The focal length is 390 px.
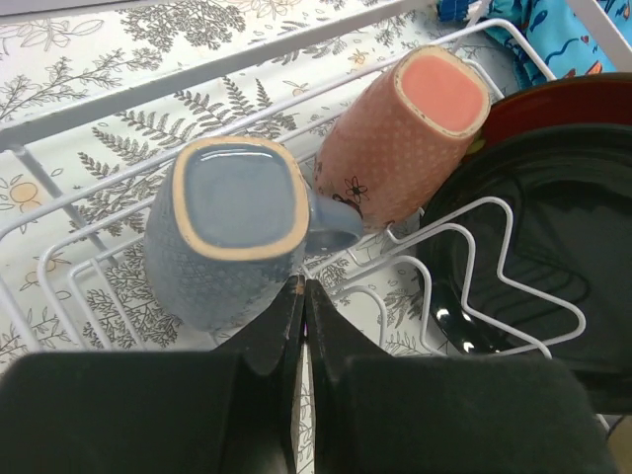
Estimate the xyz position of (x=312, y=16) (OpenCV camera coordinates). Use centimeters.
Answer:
(0.3, -17.4, 29.8)

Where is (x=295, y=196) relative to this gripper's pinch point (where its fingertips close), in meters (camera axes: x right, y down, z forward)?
(-0.003, -0.032, -0.026)

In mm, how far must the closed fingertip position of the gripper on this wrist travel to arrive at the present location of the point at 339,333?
59

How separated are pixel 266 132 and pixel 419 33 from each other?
173 mm

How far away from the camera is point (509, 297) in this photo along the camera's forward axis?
227 mm

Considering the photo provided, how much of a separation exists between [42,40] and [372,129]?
214 millimetres

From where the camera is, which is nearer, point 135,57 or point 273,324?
point 273,324

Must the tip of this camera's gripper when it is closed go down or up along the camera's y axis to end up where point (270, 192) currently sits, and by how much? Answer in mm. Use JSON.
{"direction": "up", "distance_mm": 33}

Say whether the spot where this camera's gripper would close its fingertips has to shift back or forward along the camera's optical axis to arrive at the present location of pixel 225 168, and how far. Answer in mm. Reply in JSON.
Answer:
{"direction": "back", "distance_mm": 30}

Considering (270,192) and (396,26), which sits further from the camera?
(396,26)

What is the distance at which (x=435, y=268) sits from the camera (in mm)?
246

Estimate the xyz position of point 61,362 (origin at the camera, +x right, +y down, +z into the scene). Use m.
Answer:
(-0.021, 0.010, 0.033)

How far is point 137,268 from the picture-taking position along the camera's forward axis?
215mm

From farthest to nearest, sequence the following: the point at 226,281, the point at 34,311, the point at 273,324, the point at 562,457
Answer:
the point at 34,311, the point at 226,281, the point at 273,324, the point at 562,457

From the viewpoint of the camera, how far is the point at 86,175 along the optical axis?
0.221 m

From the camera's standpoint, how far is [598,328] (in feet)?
0.660

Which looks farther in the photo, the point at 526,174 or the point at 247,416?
the point at 526,174

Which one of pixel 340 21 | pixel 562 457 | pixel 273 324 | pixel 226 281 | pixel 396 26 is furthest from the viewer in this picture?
pixel 396 26

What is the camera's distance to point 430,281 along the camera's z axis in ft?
0.809

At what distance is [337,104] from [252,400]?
0.876 feet

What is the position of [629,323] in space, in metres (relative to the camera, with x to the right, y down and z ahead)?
(0.162, 0.042, 0.193)

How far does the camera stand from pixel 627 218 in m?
0.185

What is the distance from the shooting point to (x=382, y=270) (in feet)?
0.845

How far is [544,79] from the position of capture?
0.994 feet

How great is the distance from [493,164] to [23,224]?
0.824 ft

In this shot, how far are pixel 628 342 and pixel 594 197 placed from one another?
7.6 centimetres

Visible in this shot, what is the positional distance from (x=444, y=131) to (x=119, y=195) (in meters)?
0.178
